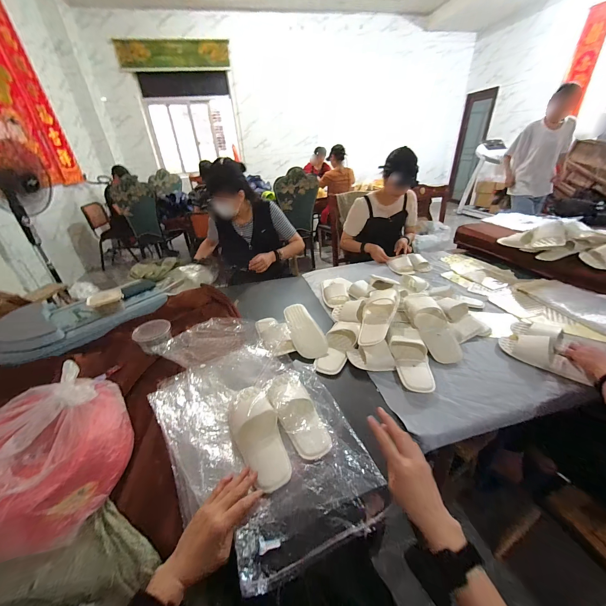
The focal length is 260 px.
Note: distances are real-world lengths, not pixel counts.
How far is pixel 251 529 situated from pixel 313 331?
50.8 centimetres

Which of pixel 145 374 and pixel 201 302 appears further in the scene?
pixel 201 302

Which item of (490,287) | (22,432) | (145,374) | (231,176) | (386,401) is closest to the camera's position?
(22,432)

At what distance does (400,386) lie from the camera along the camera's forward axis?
0.694 meters

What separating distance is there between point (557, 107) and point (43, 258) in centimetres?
380.1

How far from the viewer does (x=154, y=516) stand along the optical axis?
460 mm

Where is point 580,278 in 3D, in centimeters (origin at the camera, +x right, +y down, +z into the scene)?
(107.0, -9.6, 99.7)

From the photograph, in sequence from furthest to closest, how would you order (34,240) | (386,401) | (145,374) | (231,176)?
1. (34,240)
2. (231,176)
3. (145,374)
4. (386,401)

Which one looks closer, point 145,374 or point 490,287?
point 145,374

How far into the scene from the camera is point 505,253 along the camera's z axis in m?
1.198

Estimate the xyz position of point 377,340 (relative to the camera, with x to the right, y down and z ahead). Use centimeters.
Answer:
(21.8, 11.0, 75.7)

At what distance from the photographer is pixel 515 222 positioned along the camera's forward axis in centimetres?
138.7

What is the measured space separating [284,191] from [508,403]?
206.4 centimetres

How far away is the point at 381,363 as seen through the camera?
0.728 meters

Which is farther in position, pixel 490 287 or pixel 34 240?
pixel 34 240

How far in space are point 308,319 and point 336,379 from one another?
0.748 feet

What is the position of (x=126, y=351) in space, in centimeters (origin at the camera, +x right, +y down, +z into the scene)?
(-57.5, 15.8, 84.4)

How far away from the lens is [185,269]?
139.9 cm

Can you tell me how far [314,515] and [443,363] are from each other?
1.674 ft

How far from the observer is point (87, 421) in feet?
1.611

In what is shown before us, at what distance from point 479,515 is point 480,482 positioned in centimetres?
9.6

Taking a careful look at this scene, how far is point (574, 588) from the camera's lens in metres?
0.700

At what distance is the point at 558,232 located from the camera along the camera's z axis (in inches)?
39.71
